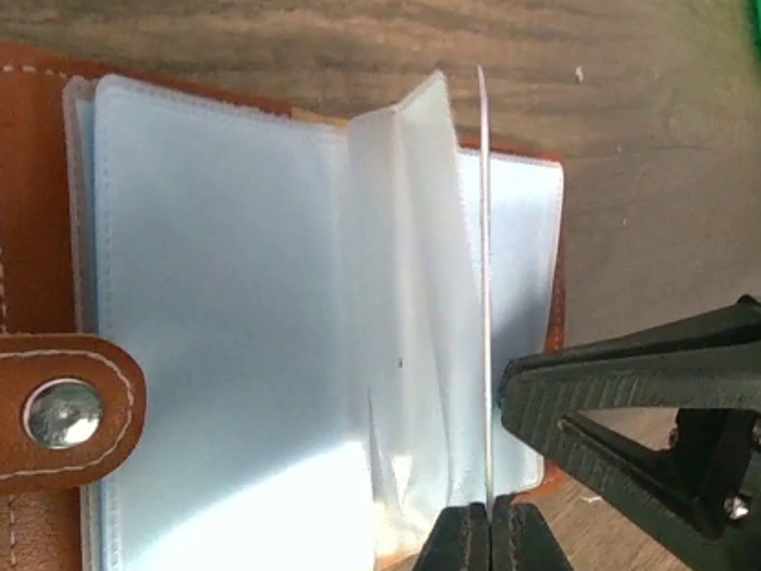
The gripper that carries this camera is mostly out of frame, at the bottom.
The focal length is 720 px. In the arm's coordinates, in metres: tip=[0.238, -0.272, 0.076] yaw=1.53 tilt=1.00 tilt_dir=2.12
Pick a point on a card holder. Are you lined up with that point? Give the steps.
Card holder: pixel (13, 83)
Where the gripper would land if it went straight down: (252, 492)
Error right in the picture ≈ -0.038 m
Error up in the picture ≈ 0.066 m
Picture right, in the arm's axes = (cos(yaw), sin(yaw)) = (cos(1.53), sin(1.53)) = (0.041, 0.999)
Picture up, in the arm's axes = (-sin(yaw), cos(yaw)) = (-0.999, 0.041)
Move = error right × picture right + error up × picture up = -0.038 × (0.041, 0.999) + 0.066 × (-0.999, 0.041) = (-0.067, -0.035) m
New position = tip + move = (0.238, -0.272) + (-0.067, -0.035) = (0.171, -0.307) m
Length of the move = √((-0.067)² + (-0.035)²) = 0.076 m
Lined up (within 0.02 m)? 0.076 ≥ 0.02, so no
